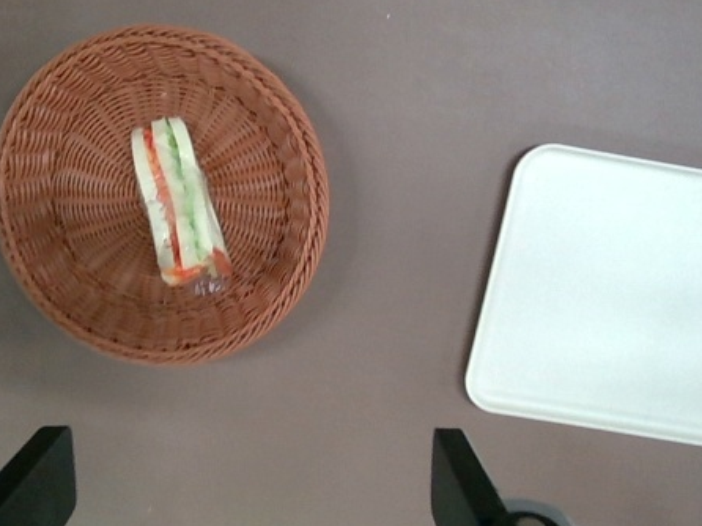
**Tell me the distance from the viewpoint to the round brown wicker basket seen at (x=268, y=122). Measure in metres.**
0.541

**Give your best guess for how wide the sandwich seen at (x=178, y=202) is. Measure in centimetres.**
4.9

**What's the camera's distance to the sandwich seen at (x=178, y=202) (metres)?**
0.488

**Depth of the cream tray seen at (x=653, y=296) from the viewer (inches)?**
23.0

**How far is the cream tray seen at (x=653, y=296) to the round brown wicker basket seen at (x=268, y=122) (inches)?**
15.9

